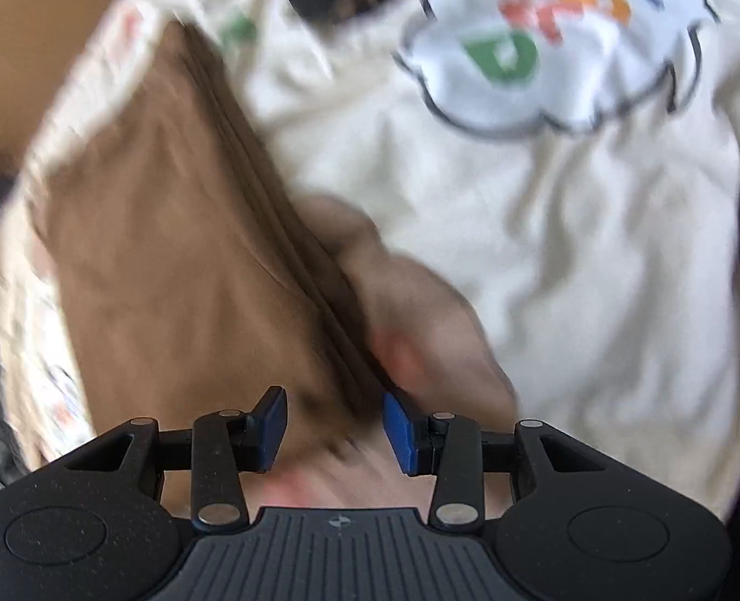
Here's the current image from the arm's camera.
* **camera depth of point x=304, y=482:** 7.4 in
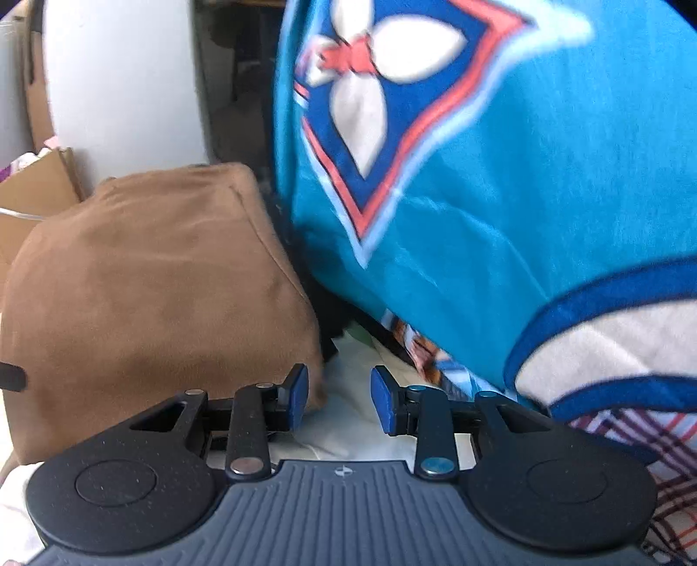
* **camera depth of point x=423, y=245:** 6.6 in
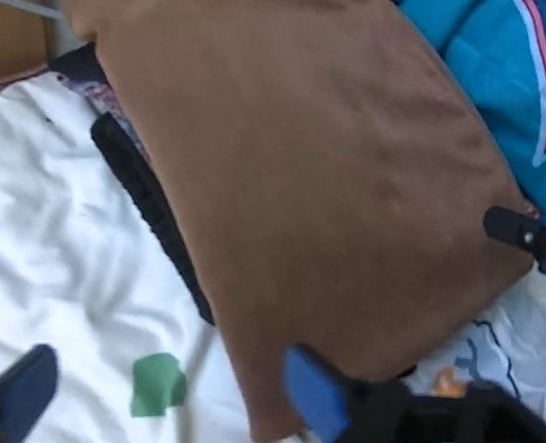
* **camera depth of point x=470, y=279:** 12.4 in
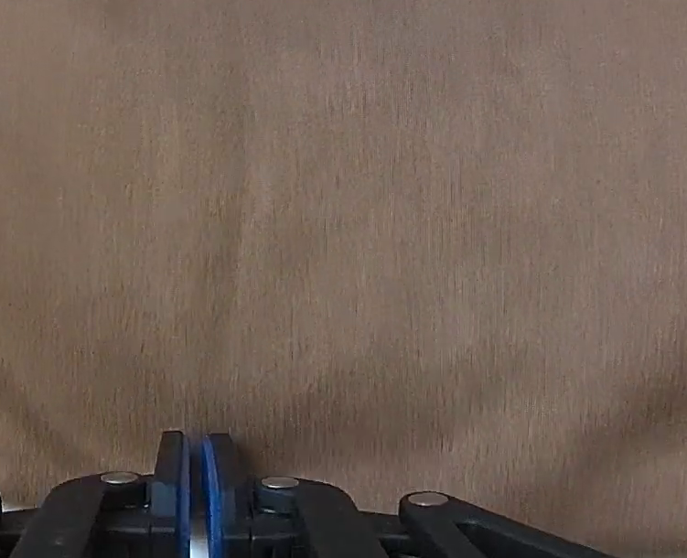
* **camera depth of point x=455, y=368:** 5.9 in
